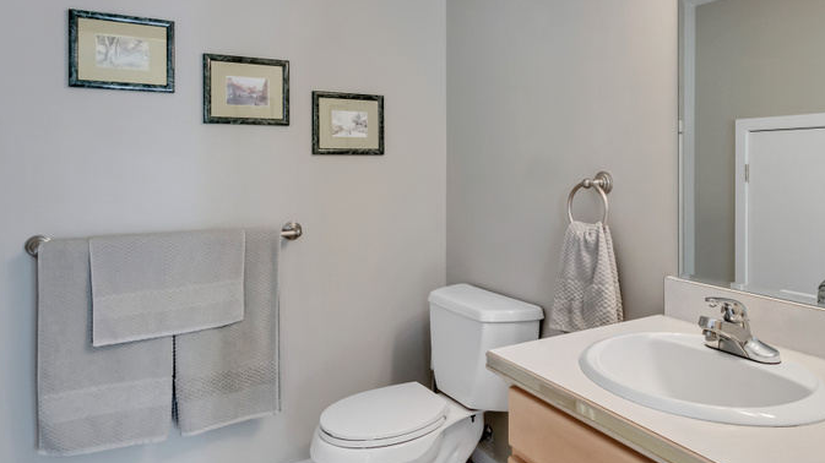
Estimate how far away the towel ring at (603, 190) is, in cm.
186.3
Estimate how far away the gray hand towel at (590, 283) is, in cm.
181.7
